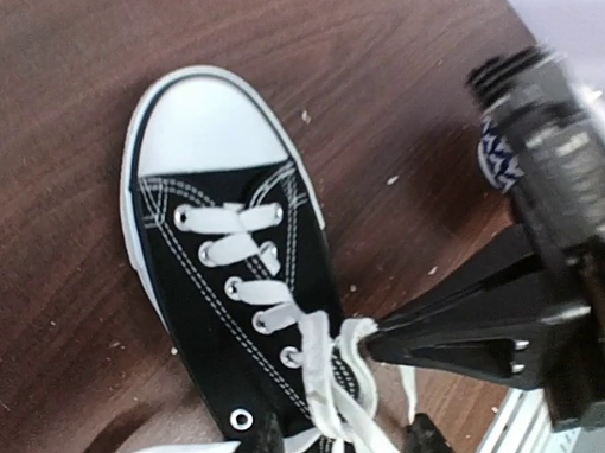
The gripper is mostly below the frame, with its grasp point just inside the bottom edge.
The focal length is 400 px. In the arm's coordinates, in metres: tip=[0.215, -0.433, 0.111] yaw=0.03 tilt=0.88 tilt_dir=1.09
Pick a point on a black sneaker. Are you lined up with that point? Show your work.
Black sneaker: at (223, 222)
Where the gripper would land if lowered vertically: (260, 400)
Offset right in the image ~ -0.022 m
Offset up in the image ~ 0.068 m
Image right, in the arm's axes = (cos(yaw), sin(yaw)) = (cos(0.03), sin(0.03)) = (1.000, 0.030)
Image up, in the arm's axes = (-sin(yaw), cos(yaw)) = (-0.030, 1.000)
Move = offset right * image right + offset up * image up = -0.022 * (1.000, 0.030) + 0.068 * (-0.030, 1.000) = (-0.024, 0.067) m
New position = tip + move = (0.215, -0.433) + (-0.024, 0.067) = (0.191, -0.366) m
Distance to move = sqrt((-0.024)**2 + 0.067**2) = 0.071 m
Lined up (within 0.02 m)? 0.071 >= 0.02, so no
